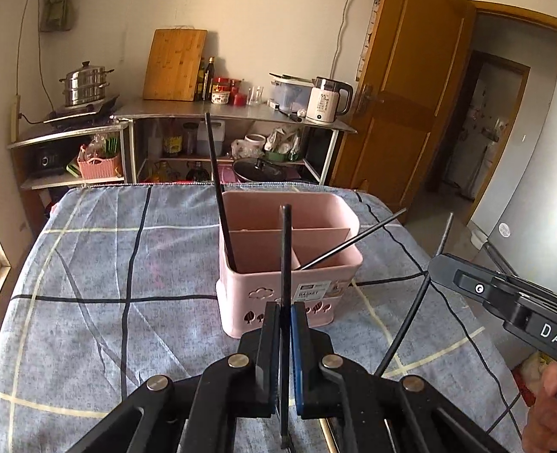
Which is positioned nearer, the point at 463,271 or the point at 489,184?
the point at 463,271

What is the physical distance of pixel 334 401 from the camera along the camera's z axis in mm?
63

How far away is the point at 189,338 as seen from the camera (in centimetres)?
27.1

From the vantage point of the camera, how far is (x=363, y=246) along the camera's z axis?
47.5 cm

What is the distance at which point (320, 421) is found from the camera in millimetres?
214

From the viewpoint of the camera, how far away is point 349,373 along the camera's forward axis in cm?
6.9

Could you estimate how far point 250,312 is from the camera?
0.270 metres

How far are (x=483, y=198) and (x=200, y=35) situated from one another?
9.594 feet

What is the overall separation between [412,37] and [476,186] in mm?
3050

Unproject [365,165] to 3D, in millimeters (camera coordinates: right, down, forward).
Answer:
(546, -390, 1563)

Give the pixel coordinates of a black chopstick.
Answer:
(286, 250)

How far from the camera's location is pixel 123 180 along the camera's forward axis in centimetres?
110.6

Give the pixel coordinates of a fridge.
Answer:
(546, 182)

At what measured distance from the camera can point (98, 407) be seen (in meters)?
0.172

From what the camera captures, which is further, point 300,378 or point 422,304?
point 422,304

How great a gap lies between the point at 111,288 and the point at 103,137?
1.077m

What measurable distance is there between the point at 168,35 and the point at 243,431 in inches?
65.18

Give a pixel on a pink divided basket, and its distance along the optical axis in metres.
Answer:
(248, 297), 0.252 metres

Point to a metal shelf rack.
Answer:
(226, 114)

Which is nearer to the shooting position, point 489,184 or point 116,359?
point 116,359

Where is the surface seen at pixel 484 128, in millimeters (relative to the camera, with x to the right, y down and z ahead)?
(2873, -1442, 2643)
